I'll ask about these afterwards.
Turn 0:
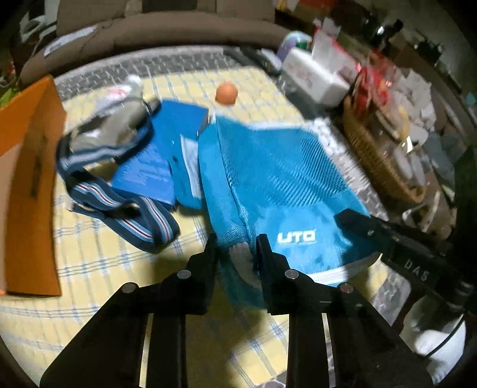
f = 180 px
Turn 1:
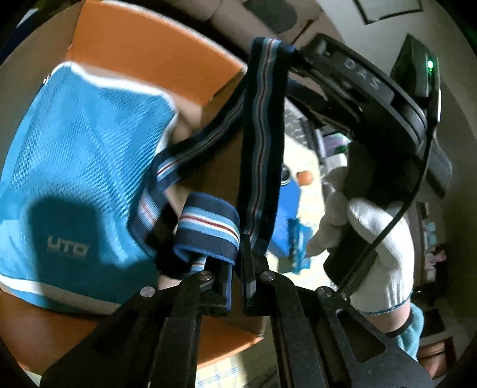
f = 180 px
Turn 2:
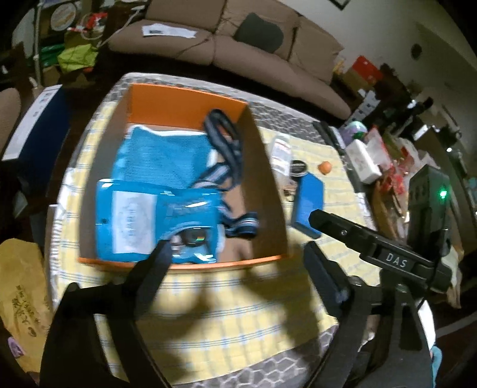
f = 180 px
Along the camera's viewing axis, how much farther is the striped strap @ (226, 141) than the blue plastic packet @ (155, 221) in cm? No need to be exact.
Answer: 10 cm
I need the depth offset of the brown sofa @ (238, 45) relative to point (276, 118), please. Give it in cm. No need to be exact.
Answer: 36 cm
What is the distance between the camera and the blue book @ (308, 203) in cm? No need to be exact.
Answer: 38 cm
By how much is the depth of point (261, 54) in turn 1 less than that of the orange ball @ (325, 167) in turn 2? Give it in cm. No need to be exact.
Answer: 40 cm
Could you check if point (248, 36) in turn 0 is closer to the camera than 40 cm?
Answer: no
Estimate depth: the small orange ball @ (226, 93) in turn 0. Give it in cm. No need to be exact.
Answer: 28 cm
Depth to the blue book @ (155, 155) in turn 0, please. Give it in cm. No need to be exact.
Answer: 19 cm
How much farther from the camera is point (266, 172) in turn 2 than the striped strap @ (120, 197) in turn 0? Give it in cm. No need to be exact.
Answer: 12 cm
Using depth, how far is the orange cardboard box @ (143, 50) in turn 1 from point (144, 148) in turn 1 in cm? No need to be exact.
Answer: 13 cm
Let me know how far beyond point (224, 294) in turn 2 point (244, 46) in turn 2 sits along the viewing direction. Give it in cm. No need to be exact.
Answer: 70 cm
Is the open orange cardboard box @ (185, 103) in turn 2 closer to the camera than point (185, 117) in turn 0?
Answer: no
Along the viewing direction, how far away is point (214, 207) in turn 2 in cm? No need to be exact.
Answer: 23 cm
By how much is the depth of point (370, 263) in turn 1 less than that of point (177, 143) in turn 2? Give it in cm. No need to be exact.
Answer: 20 cm
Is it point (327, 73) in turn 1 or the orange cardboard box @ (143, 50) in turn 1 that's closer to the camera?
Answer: point (327, 73) in turn 1
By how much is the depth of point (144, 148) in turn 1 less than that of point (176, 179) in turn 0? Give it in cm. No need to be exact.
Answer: 3 cm
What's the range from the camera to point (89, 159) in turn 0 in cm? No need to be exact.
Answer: 15 cm
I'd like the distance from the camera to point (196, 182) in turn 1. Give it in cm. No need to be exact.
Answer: 21 cm
